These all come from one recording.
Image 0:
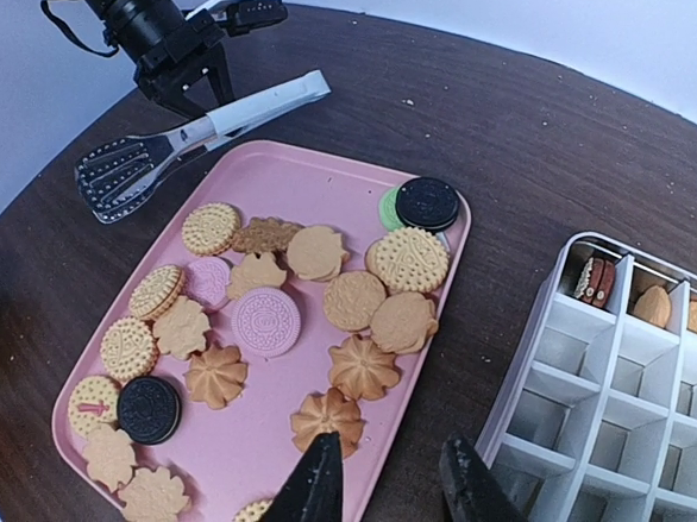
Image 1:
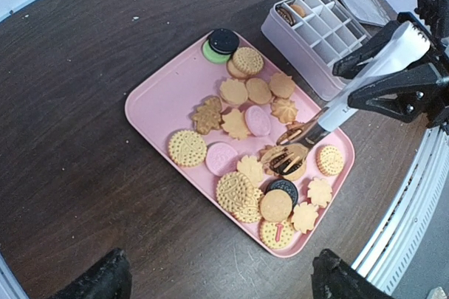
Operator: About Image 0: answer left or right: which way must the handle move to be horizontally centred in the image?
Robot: right
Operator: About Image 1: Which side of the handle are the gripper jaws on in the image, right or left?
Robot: left
